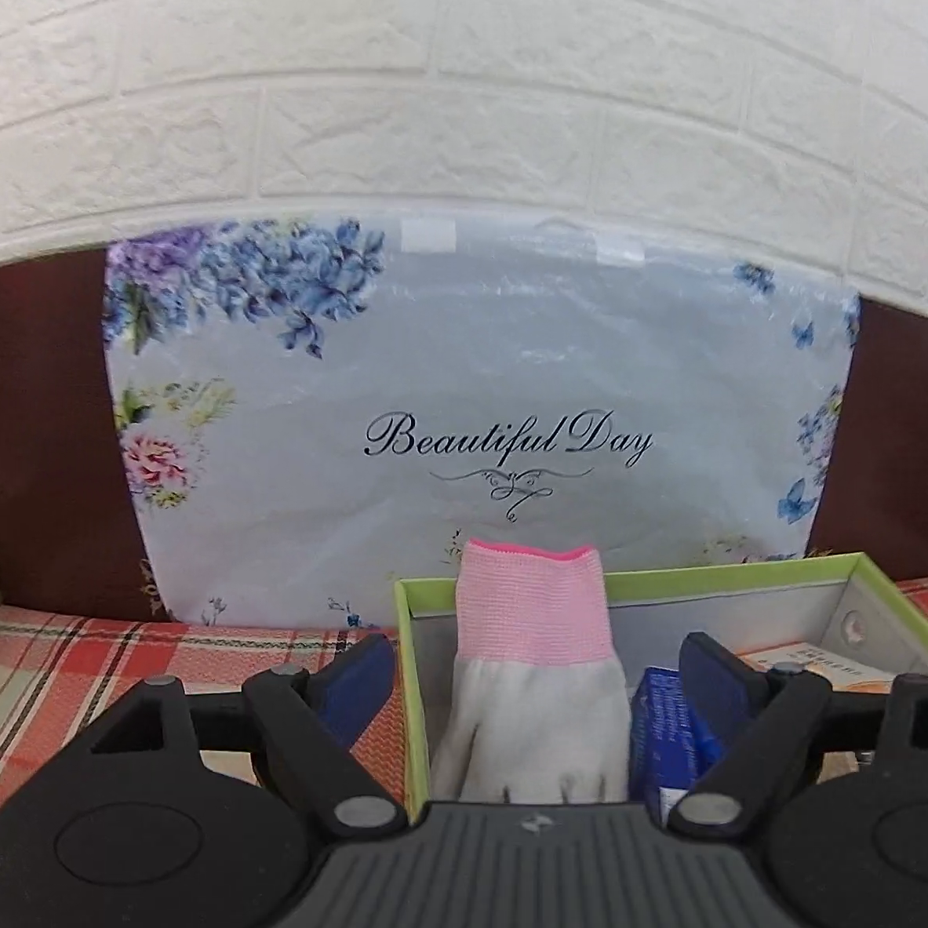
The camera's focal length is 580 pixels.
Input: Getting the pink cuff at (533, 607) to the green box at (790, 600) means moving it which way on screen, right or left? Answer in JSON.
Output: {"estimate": "right"}
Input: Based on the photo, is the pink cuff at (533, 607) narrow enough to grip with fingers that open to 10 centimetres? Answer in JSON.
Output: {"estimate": true}
